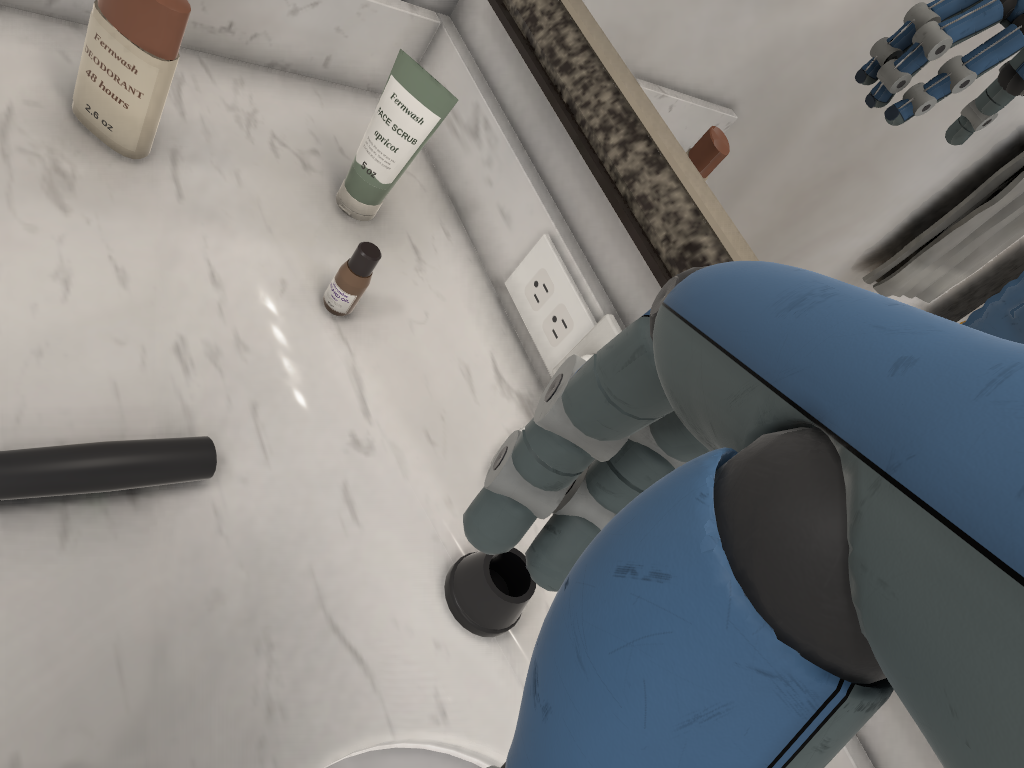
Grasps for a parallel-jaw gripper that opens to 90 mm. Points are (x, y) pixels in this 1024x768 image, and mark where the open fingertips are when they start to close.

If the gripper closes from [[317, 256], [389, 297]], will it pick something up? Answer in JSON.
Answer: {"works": true}

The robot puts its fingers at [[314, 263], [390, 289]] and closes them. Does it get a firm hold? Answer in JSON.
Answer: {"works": true}

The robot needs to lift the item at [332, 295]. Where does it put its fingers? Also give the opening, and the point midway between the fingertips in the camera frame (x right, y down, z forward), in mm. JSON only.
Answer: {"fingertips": [[326, 262], [379, 294]], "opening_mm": 47, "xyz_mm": [-124, -82, 617]}

